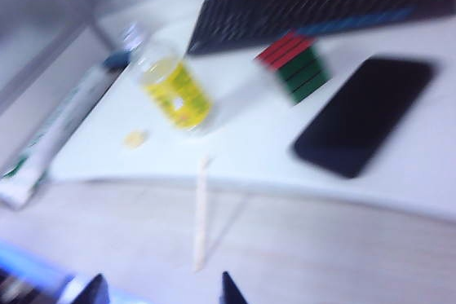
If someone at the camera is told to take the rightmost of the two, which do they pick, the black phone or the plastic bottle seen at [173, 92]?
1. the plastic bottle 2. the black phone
2
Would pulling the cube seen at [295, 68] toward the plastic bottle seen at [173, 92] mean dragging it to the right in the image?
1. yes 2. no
2
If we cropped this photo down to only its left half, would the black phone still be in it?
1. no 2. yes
1
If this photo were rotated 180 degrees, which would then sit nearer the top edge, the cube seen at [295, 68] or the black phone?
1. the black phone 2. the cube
1
